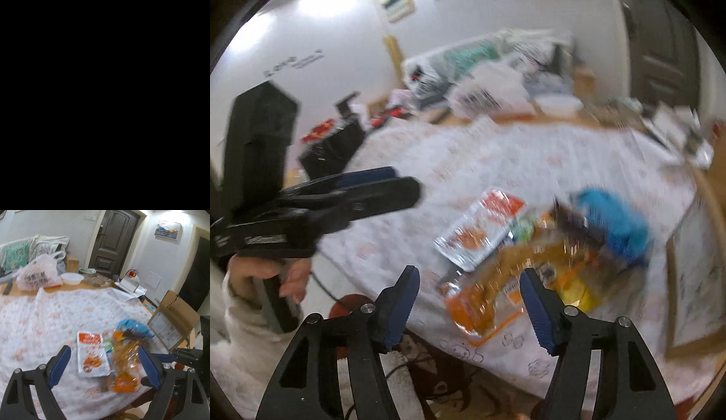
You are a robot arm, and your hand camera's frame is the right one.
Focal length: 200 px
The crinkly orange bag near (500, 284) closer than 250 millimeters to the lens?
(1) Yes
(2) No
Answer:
1
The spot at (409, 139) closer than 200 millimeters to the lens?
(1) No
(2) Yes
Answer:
1
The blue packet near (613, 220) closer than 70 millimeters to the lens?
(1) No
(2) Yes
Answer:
1
